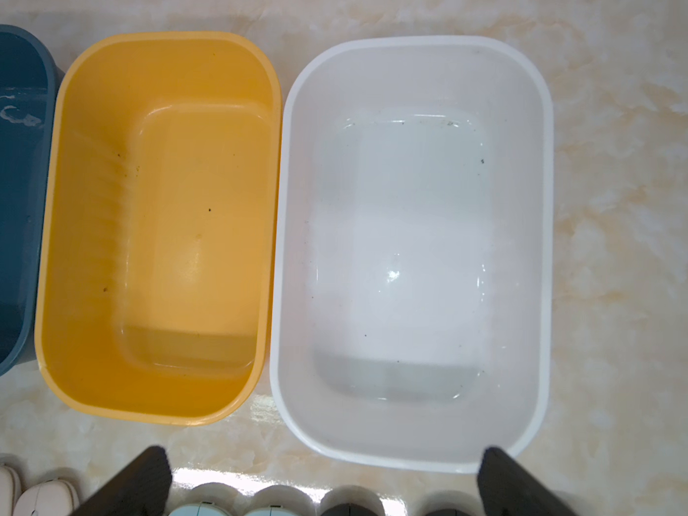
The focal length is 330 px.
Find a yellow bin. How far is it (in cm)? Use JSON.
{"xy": [156, 263], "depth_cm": 28.4}
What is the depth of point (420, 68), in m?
0.224
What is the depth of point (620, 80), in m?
0.252
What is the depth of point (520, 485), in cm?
7.7
